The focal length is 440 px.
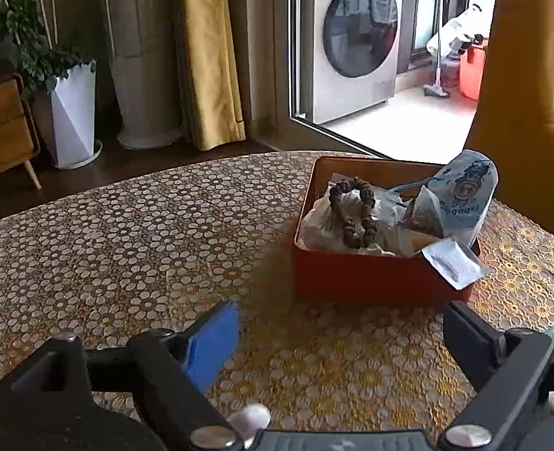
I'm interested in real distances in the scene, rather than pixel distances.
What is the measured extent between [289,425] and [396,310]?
15.8cm

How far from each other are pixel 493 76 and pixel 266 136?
111.3 cm

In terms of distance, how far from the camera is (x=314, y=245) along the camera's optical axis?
1.352ft

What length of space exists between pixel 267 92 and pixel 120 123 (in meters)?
0.690

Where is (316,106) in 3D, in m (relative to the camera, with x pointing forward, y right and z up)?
(1.821, 0.162, 0.506)

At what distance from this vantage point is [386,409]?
32.7 cm

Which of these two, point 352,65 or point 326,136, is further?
point 352,65

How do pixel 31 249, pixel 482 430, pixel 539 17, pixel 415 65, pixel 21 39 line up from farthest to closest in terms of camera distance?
1. pixel 415 65
2. pixel 21 39
3. pixel 539 17
4. pixel 31 249
5. pixel 482 430

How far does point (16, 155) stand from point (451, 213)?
5.047ft

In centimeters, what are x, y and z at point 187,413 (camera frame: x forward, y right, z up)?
(7.0, -1.6, -3.2)

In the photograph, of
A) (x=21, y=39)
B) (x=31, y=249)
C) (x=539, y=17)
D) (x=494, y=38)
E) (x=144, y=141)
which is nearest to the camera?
(x=31, y=249)

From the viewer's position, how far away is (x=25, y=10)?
1.273 m

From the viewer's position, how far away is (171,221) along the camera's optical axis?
1.793ft

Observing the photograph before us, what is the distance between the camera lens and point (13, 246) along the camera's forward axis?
0.518 meters

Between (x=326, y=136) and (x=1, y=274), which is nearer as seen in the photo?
(x=1, y=274)

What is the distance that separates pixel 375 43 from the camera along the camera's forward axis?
73.80 inches

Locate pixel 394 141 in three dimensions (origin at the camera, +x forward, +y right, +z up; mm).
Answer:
(1823, 507, 362)

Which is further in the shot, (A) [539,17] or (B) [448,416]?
(A) [539,17]

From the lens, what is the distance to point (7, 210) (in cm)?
139.4

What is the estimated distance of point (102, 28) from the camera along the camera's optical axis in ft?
5.009

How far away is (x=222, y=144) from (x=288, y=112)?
0.973ft

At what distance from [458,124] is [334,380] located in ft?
6.299

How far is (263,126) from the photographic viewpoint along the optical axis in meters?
1.720
